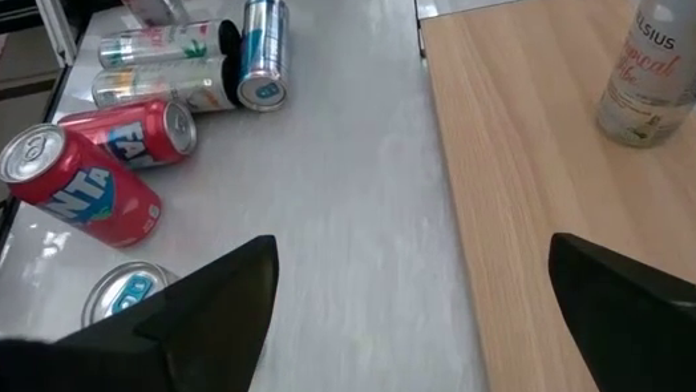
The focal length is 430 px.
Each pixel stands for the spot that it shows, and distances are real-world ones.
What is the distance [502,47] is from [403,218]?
0.19 meters

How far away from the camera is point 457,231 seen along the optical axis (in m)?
0.37

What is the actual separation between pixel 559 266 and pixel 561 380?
19.9 cm

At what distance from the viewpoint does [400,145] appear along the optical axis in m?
0.42

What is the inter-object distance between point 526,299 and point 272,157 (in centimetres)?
28.0

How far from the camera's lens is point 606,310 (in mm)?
83

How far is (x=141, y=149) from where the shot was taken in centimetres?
43.8

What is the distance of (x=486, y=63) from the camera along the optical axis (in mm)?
390

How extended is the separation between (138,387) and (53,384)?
1.4cm

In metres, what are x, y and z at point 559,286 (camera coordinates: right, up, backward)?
(0.051, -0.022, -0.101)

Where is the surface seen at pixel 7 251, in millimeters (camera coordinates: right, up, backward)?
(-352, -58, -468)

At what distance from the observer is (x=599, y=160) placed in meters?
0.32

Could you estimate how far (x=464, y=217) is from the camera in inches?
12.71

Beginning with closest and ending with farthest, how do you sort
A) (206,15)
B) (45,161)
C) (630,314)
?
(630,314)
(45,161)
(206,15)

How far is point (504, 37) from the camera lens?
1.312ft

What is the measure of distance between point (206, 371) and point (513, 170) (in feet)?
1.00

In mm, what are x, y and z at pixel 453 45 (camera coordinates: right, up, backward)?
(102, 145, -409)

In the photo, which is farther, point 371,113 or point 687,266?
point 371,113

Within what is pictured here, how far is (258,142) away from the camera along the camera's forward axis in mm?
465

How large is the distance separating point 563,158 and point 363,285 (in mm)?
190

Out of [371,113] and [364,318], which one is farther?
[371,113]

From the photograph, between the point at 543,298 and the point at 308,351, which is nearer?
the point at 543,298

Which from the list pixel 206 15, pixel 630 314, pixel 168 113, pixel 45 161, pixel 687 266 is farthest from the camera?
pixel 206 15
